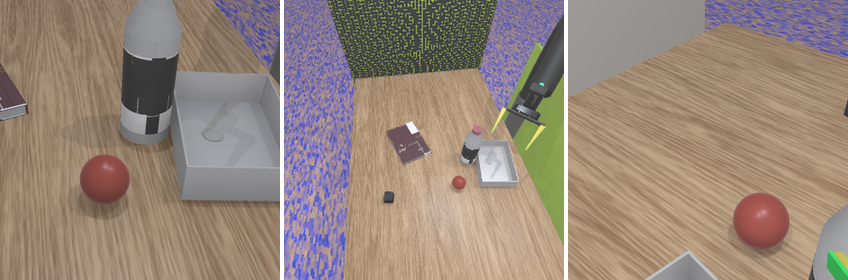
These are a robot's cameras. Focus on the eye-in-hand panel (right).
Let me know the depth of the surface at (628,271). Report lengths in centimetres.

approximately 34.6cm

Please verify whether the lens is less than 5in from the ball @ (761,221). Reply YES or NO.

NO

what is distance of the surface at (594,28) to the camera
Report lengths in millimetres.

approximately 636mm

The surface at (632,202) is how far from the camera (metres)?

approximately 0.410m

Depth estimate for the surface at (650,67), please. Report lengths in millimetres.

approximately 640mm

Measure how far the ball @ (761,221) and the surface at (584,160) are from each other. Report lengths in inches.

approximately 8.9in

